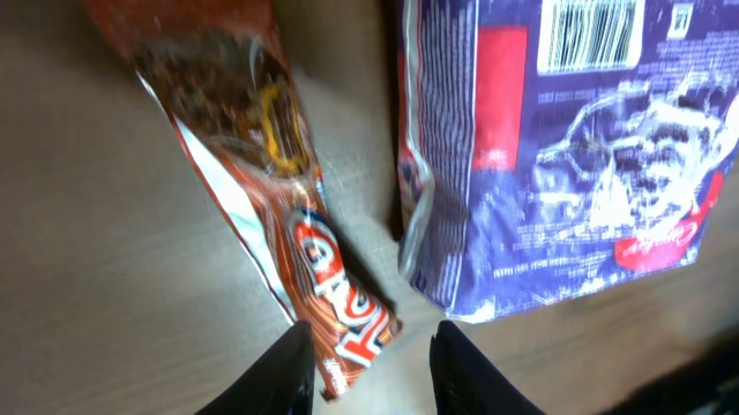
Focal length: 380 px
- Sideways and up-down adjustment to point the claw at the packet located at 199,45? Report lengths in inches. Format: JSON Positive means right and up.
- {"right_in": -2, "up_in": 3}
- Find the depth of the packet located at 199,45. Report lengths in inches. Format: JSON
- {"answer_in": 4}
